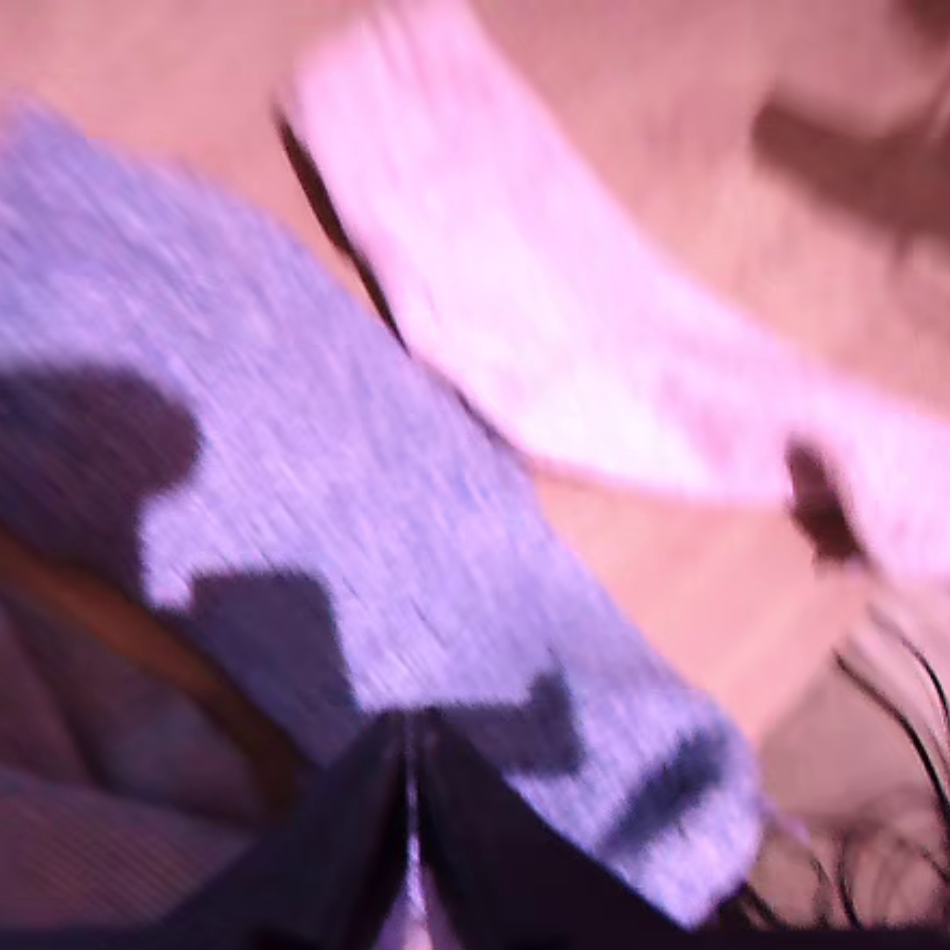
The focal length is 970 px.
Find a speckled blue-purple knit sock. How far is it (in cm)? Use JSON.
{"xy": [244, 453], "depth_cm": 22.9}
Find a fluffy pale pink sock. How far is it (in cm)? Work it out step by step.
Position in the image: (526, 289)
Edges: (300, 68), (911, 576)
Span in pixels = sqrt((911 - 300)**2 + (576 - 68)**2) = 795 px
True span ~ 23.6 cm
Depth = focal length * true span / span in pixels = 970 * 23.6 / 795 = 28.8 cm
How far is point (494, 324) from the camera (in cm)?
28.3
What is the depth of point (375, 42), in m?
0.292
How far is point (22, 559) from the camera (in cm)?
23.5
